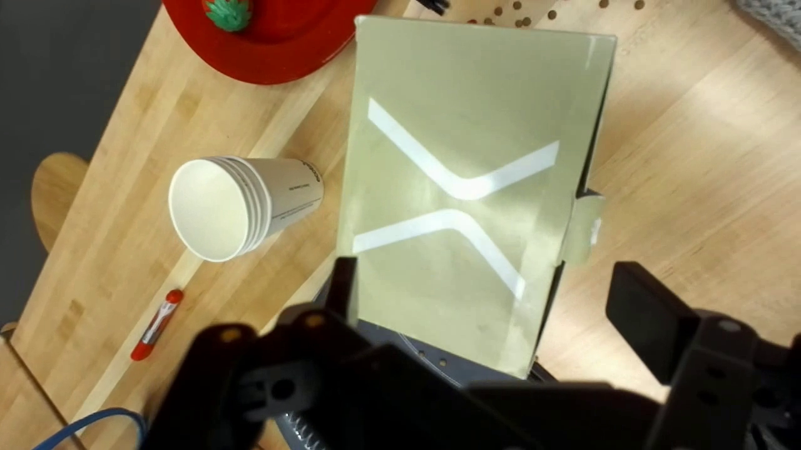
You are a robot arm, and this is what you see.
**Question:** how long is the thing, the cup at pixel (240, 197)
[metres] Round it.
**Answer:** Judging from the image, the cup at pixel (240, 197) is about 0.12 m long.

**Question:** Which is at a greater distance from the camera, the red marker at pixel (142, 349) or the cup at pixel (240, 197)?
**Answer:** Of the red marker at pixel (142, 349) and the cup at pixel (240, 197), the camera is farther from the red marker.

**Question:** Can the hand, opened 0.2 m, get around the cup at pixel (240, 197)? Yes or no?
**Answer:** Yes.

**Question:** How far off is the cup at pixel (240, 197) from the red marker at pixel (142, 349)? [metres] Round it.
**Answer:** A string stretched from the red marker at pixel (142, 349) to the cup at pixel (240, 197) would measure 0.38 m.

